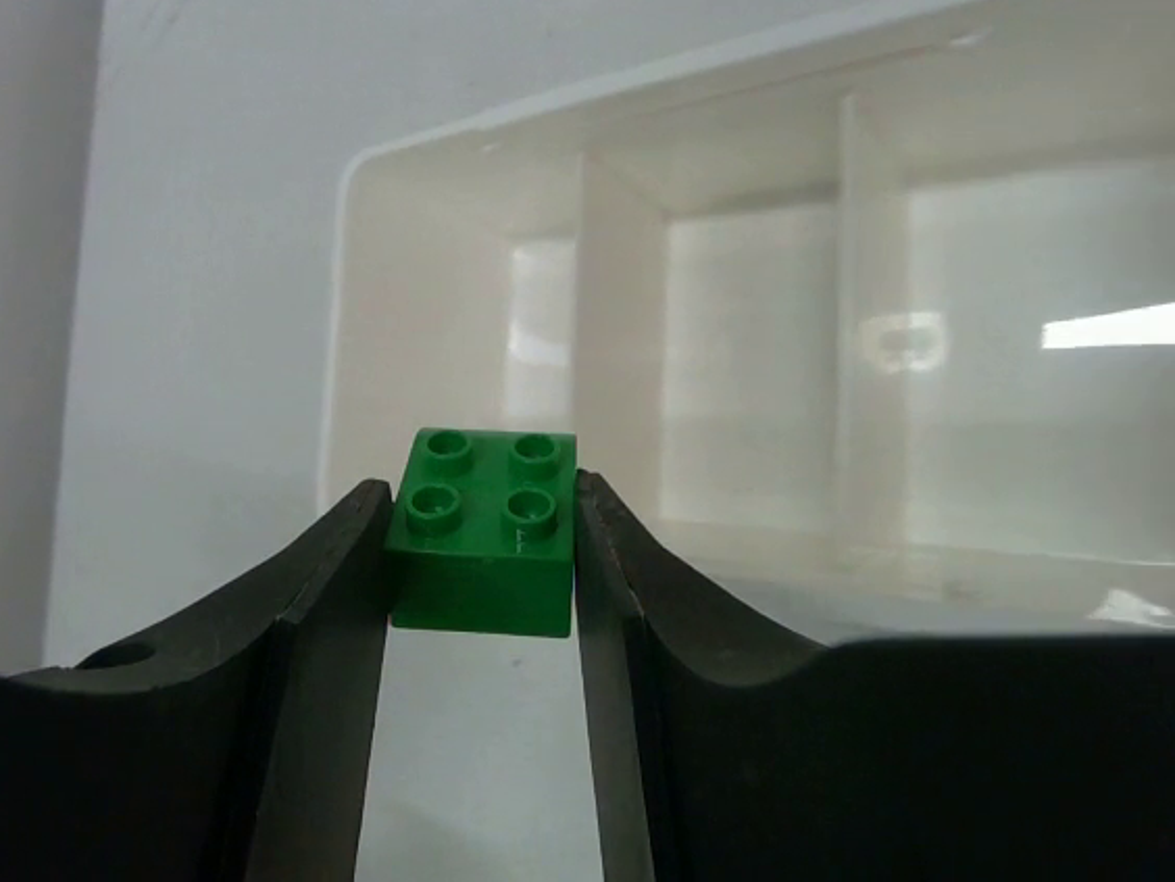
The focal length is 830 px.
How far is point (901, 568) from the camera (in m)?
0.248
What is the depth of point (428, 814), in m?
0.373
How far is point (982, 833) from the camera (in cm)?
2.9
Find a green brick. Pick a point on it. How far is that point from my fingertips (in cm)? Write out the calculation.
Where the fingertips would meet: at (483, 494), depth ≈ 14.9 cm
Green brick: at (482, 518), depth ≈ 13.8 cm
Ahead = object depth - fingertip depth = 13.8 - 14.9 = -1.1 cm
Right of the fingertips ≈ 0.0 cm
Down from the fingertips ≈ 0.3 cm
Distance = sqrt(ahead^2 + right^2 + down^2) = sqrt((-1.1)^2 + 0.0^2 + 0.3^2) = 1.1 cm
